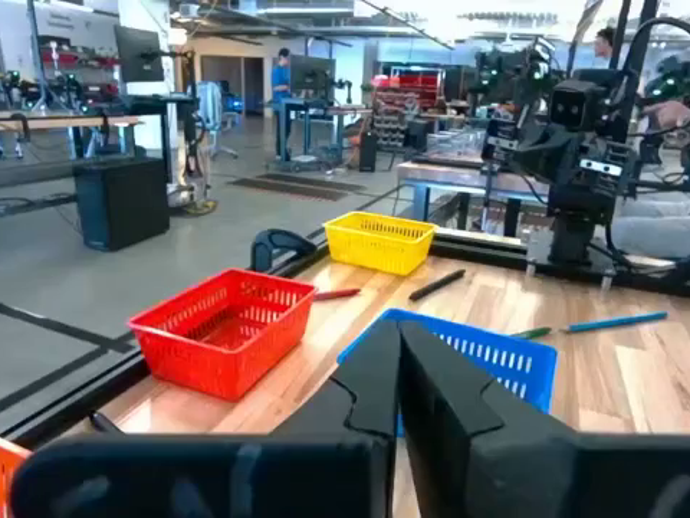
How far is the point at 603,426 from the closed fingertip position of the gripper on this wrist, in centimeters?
35.6

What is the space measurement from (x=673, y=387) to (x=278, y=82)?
487.1 cm

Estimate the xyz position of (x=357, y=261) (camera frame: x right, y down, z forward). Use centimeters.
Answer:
(1.9, 0.3, 70.5)

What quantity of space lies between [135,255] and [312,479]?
3.341 m

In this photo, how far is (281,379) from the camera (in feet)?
1.400

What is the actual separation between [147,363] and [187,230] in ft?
11.051

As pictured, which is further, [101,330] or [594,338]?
[101,330]

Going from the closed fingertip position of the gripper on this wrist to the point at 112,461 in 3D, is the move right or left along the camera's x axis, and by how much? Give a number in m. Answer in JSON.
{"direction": "left", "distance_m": 0.031}

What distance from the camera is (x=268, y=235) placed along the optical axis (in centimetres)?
70.6

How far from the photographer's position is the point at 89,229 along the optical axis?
316.3 centimetres

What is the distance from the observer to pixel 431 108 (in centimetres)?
459.9

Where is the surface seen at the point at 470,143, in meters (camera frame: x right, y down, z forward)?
(0.599, -0.549, 2.192)

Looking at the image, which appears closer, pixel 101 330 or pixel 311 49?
pixel 101 330

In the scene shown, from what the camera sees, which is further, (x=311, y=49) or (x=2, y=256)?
(x=311, y=49)

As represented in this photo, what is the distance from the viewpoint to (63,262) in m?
2.928

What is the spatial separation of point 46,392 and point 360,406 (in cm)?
205.2

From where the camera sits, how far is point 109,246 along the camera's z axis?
3.122 metres

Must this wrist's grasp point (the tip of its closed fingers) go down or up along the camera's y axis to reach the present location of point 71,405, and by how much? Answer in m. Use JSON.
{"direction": "down", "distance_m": 0.092}

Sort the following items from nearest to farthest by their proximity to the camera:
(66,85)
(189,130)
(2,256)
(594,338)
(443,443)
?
(443,443)
(594,338)
(2,256)
(66,85)
(189,130)

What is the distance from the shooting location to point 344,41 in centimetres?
474.0

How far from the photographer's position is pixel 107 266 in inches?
113.56

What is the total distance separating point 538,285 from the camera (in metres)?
0.665

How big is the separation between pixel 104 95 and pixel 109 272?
165.7 centimetres

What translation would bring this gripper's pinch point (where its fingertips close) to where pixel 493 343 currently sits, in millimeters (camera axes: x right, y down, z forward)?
(116, 54, 293)

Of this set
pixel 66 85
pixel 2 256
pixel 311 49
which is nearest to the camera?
pixel 2 256

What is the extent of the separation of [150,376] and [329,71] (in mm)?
4861

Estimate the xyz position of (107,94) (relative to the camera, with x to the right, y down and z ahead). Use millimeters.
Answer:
(-1841, -1276, 3666)
